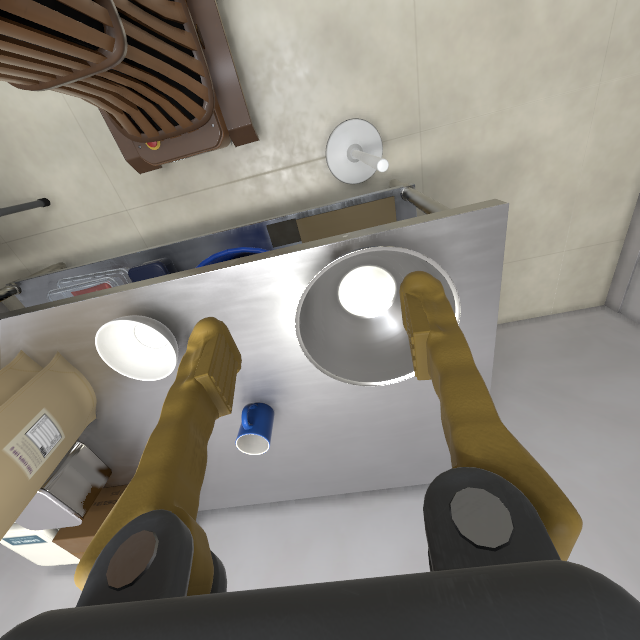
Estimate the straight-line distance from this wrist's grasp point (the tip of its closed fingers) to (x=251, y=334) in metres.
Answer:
0.51

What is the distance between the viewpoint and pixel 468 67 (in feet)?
3.19

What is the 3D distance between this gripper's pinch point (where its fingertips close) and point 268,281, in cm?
44.2

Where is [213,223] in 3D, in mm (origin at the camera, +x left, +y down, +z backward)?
(453, -411, -1243)

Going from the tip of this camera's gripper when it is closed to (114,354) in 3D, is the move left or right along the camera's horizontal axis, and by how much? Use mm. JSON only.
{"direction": "left", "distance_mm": 417}

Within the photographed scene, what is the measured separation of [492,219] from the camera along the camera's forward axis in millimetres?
498

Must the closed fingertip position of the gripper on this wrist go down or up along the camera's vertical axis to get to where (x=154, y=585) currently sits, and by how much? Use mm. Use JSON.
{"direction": "down", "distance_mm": 45}

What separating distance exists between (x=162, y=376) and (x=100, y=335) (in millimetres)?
135

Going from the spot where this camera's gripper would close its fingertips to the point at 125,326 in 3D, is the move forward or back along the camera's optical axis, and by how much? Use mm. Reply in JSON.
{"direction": "forward", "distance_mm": 456}

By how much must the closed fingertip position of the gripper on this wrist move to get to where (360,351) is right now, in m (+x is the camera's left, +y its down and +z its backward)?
(-0.083, 0.061, -0.444)

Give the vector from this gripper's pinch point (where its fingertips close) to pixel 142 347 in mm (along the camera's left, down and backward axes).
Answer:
(380, 58, -493)

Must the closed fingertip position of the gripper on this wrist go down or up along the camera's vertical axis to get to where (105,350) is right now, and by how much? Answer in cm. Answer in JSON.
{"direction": "down", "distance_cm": 5.9}

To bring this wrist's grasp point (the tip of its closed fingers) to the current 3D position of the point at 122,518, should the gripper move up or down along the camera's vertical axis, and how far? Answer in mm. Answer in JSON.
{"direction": "down", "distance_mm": 43}

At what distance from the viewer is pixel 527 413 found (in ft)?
3.48

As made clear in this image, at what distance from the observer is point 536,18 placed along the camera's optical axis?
90.9cm

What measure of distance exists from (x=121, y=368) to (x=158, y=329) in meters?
0.14

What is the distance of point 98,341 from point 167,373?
0.14m

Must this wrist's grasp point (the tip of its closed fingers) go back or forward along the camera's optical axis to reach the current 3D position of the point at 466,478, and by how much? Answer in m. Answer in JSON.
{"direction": "back", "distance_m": 0.082}

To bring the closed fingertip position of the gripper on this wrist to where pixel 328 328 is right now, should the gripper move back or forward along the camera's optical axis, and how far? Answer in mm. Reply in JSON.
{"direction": "forward", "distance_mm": 433}

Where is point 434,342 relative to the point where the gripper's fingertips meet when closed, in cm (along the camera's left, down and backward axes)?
(-3.8, 0.6, 4.4)
